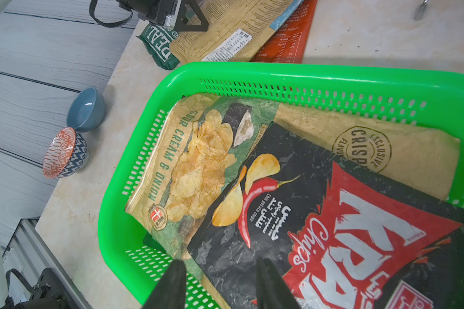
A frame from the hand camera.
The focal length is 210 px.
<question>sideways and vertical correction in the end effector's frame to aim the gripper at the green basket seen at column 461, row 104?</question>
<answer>17.0 centimeters right and 4.4 centimeters up.</answer>
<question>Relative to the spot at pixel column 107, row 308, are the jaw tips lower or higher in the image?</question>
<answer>Higher.</answer>
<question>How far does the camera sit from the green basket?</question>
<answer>15.0 centimeters.</answer>
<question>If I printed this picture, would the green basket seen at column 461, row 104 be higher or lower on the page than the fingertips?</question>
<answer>Higher.</answer>
